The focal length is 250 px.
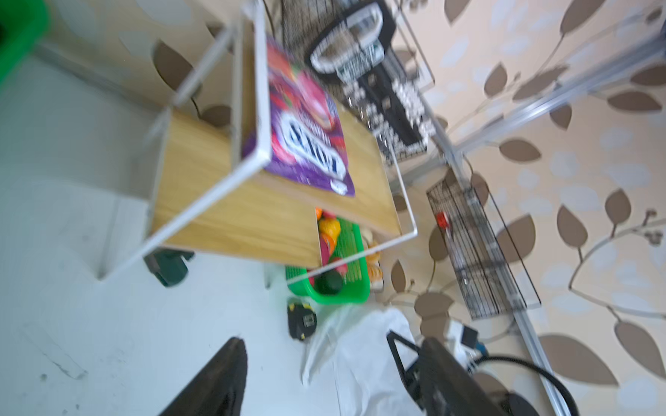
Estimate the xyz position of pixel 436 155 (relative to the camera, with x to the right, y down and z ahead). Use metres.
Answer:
(0.376, -0.180, 0.913)

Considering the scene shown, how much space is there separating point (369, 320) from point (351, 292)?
91 millimetres

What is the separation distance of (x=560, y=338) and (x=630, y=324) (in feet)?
0.45

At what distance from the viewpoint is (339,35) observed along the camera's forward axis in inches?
13.26

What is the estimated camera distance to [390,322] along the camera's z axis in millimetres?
766

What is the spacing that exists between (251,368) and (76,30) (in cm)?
61.9

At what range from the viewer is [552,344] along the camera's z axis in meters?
0.64

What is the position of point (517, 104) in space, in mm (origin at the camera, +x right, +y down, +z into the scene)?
(569, -297, 768)

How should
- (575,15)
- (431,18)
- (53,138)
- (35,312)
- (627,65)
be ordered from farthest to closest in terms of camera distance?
1. (627,65)
2. (575,15)
3. (431,18)
4. (53,138)
5. (35,312)

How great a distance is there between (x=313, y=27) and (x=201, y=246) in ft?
1.04

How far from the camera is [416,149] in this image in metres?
0.57

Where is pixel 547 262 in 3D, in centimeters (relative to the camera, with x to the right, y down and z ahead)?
(58.5, 13.9, 68.0)

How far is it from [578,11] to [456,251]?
1.879 feet

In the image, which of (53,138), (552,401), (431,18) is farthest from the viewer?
(552,401)

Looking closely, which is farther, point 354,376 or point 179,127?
point 354,376

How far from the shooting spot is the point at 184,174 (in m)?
0.34

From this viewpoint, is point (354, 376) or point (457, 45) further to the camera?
point (354, 376)

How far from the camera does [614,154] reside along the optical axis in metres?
0.65

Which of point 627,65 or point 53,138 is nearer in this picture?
point 53,138

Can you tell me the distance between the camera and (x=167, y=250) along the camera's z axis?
42.4cm

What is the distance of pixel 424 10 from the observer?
0.48 metres

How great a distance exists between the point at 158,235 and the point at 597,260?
92.2 cm

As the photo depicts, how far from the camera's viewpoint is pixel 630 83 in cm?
65.8
